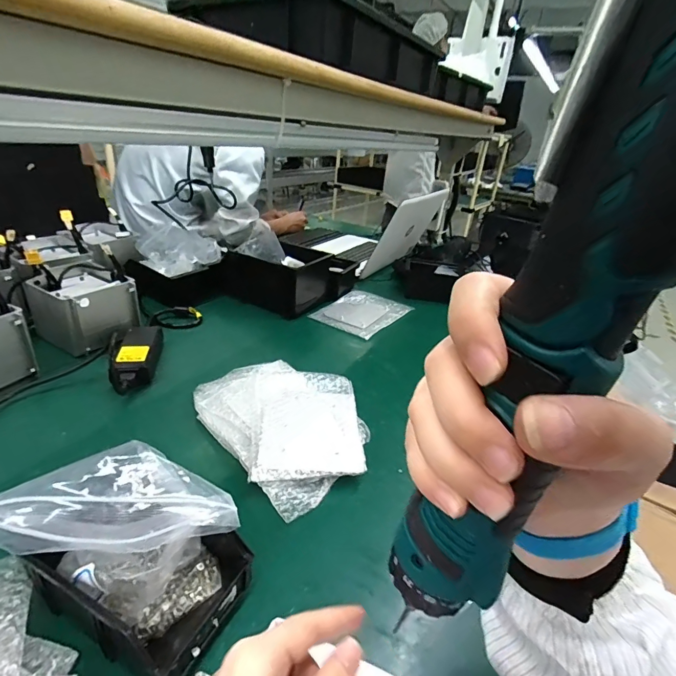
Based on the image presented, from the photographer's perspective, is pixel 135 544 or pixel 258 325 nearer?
pixel 135 544

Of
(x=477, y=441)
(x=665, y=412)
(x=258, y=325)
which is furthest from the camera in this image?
(x=665, y=412)

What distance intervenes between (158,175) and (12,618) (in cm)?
115.1

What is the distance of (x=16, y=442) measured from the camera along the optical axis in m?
0.488

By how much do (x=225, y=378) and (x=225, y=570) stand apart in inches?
12.95

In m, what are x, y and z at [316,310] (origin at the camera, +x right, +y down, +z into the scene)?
(-0.050, -0.065, 0.925)

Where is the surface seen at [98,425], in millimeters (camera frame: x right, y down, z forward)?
(-322, 117, 532)

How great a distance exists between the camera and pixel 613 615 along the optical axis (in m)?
0.201

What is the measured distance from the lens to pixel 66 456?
1.575 feet

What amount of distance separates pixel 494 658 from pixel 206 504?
22.0 centimetres

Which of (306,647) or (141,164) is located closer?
(306,647)

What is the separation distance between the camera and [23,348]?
0.585m

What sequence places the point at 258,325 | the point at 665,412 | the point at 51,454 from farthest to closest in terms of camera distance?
the point at 665,412 > the point at 258,325 > the point at 51,454

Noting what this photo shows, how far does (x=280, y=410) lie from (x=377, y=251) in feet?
2.021

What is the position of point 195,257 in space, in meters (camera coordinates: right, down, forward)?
(-0.324, -0.182, 0.897)

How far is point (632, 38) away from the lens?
0.314 ft

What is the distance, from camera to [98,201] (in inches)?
55.08

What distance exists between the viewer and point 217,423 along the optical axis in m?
0.530

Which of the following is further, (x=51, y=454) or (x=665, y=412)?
(x=665, y=412)

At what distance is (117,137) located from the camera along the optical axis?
39.8 centimetres

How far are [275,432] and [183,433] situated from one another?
13.2 cm

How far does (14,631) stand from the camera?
298 millimetres
